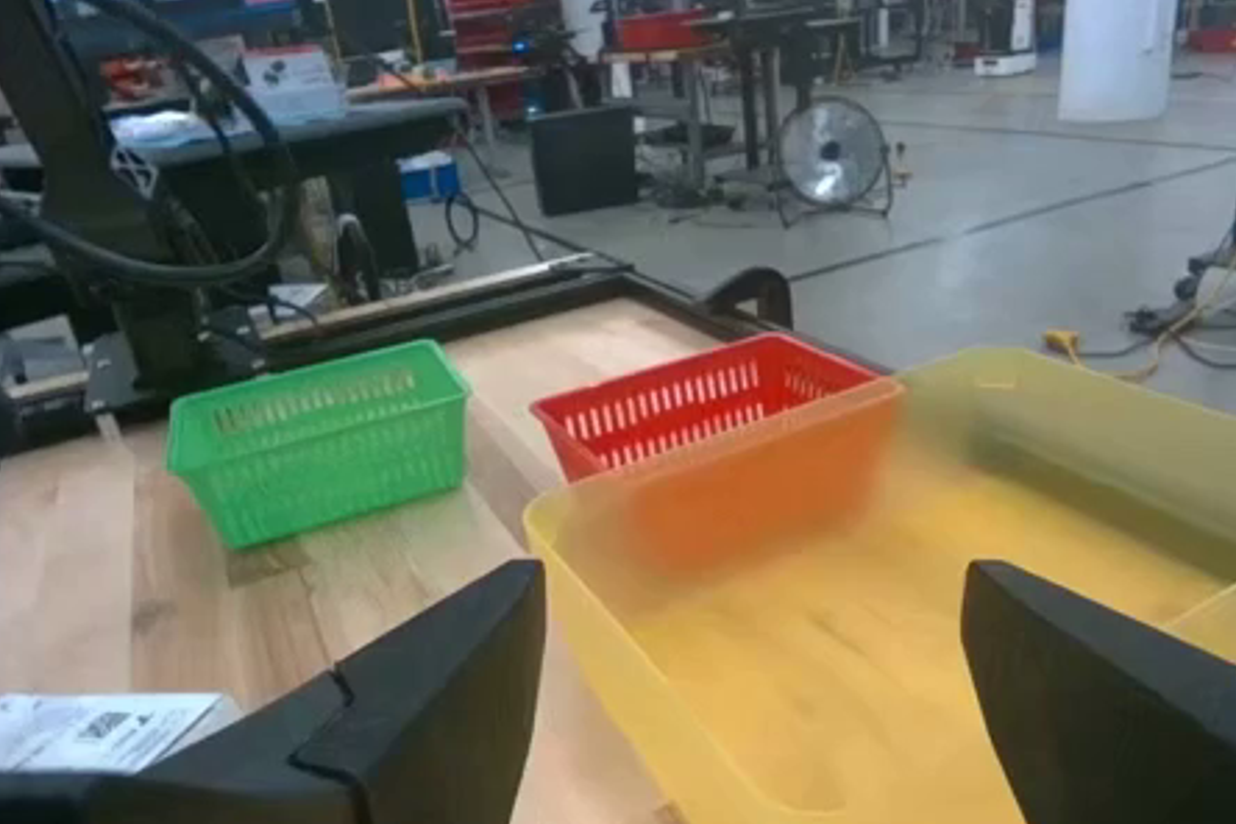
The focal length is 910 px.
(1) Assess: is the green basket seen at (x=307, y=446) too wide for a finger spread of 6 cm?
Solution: yep
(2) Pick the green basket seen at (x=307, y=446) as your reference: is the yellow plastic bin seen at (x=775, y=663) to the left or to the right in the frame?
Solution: right
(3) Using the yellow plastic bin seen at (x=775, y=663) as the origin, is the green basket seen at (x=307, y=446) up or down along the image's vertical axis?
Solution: up
